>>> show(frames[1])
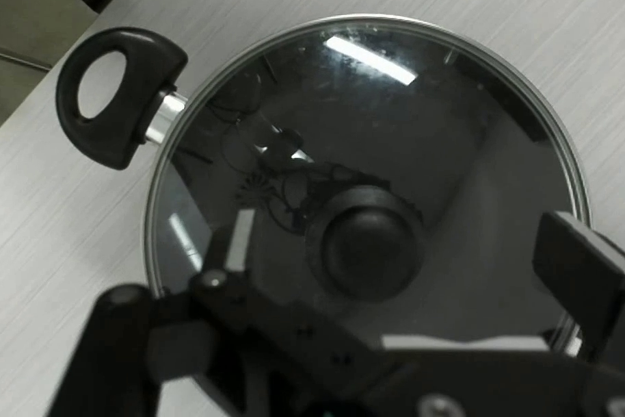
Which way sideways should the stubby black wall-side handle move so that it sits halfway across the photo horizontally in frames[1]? right
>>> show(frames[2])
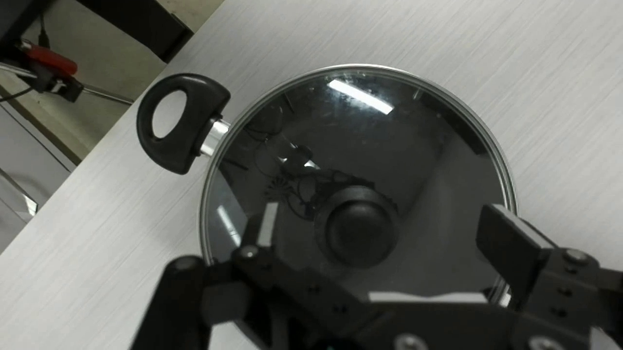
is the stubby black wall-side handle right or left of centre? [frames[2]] left
